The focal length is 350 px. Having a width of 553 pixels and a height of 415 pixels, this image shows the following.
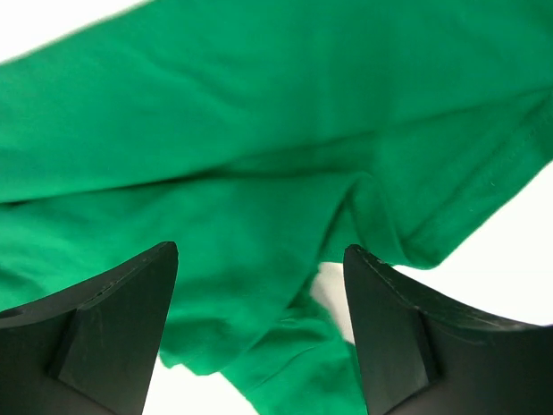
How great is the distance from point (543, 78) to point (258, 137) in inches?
4.69

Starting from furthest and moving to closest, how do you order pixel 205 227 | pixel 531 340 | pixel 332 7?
pixel 205 227 > pixel 332 7 > pixel 531 340

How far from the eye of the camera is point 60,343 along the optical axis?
68mm

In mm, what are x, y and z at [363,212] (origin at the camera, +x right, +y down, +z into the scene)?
(42, 2, 170)

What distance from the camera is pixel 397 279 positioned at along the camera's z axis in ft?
0.331

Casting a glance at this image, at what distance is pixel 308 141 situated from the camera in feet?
0.552

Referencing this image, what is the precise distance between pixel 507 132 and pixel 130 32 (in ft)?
0.620

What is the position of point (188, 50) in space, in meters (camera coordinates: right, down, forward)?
(-0.045, -0.080, 0.178)

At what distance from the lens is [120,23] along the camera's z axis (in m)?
0.186

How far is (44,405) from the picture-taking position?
6.7 cm

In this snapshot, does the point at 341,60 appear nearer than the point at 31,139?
Yes

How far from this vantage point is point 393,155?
0.164 meters

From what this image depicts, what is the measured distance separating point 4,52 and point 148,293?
0.219m

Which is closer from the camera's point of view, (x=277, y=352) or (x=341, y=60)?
(x=341, y=60)

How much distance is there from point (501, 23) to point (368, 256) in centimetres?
9.9

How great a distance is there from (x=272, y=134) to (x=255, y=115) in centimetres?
1.3

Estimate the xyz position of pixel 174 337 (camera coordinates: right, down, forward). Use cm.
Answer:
(-5.9, 7.6, 20.1)

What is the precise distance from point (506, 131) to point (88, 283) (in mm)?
166

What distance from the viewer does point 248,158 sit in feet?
0.606

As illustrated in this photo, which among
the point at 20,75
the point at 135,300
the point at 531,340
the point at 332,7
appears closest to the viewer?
the point at 531,340

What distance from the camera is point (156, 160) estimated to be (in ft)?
0.648

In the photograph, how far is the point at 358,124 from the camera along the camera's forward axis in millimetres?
157

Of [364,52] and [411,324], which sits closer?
[411,324]
